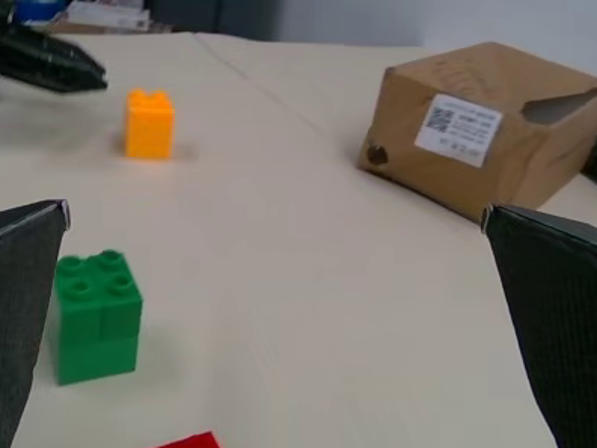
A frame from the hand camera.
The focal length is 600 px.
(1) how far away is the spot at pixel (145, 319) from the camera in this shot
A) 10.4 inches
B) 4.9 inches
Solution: A
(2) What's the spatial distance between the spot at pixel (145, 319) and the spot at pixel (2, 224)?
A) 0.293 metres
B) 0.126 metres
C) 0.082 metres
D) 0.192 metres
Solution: D
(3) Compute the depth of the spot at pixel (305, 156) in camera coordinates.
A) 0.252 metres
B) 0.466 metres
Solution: B
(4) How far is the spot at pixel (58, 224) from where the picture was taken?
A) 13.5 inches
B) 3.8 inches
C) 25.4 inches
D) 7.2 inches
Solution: B
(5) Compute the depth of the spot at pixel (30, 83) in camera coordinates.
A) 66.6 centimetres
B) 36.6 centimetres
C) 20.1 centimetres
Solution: B
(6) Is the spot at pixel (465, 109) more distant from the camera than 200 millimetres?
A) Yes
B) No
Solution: A
